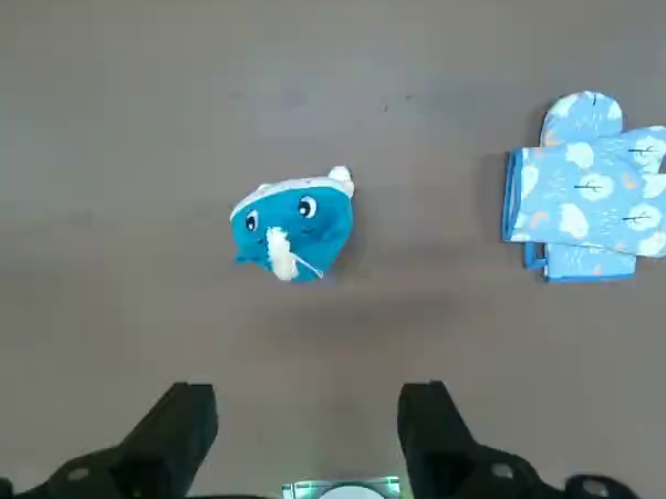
Input: Distance of the table located at x=114, y=121 from the lens?
A: 853 mm B: 602 mm
Output: B: 602 mm
Input: how far away is the small blue doll located at x=293, y=227 from the camera in this shot
A: 698 mm B: 438 mm
Output: B: 438 mm
Input: Estimate how far from the lens the oven mitt located at x=595, y=187 is.
A: 273 mm B: 565 mm
Output: B: 565 mm
Input: How far are the small blue doll located at x=293, y=227 and the table located at x=114, y=121 from each other?
A: 349 mm B: 194 mm
Output: A: 349 mm
Input: Work out which of point x=316, y=26 and point x=285, y=458 is closer to the camera.
A: point x=285, y=458 B: point x=316, y=26
Output: B: point x=316, y=26
Input: camera to point x=33, y=430 distance pls
A: 484 mm B: 1019 mm C: 1478 mm D: 703 mm
Output: D: 703 mm
Input: Which object, point x=346, y=224 or point x=438, y=291, has more distance to the camera?
A: point x=438, y=291 B: point x=346, y=224
Output: A: point x=438, y=291
Input: Any idea how far point x=208, y=91 is from the oven mitt located at x=595, y=187?
A: 540 mm B: 256 mm C: 122 mm D: 58 mm
Output: A: 540 mm
